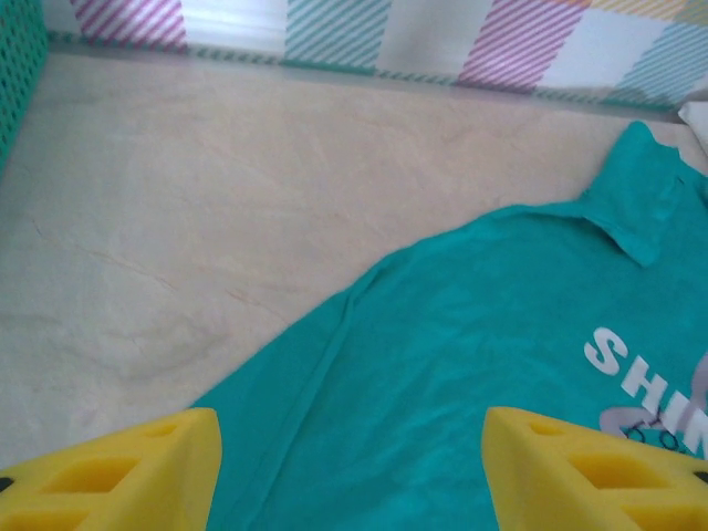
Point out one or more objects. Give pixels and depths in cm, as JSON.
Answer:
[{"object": "worktop", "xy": [221, 221], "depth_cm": 30.3}]

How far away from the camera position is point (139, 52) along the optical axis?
0.384 meters

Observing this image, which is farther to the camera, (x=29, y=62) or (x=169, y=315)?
(x=29, y=62)

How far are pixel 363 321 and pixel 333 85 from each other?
0.222 meters

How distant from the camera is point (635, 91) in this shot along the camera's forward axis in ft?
1.527

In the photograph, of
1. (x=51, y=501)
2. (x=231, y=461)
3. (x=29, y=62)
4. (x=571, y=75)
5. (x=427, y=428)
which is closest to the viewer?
(x=51, y=501)

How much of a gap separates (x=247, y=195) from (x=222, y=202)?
0.061 feet

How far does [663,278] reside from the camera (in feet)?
1.158

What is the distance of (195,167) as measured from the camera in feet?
1.048

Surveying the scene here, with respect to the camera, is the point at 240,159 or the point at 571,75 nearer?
the point at 240,159

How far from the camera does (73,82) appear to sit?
0.335 metres

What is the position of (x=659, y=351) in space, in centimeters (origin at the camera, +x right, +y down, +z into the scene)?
(23.2, 6.3, 31.9)

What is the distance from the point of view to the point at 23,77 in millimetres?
305

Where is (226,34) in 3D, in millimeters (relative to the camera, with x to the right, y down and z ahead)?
(-108, -206, 381)

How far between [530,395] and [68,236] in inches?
12.53

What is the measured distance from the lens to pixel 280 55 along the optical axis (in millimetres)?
403

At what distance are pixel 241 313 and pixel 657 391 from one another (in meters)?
0.294

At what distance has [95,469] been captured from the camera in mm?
70
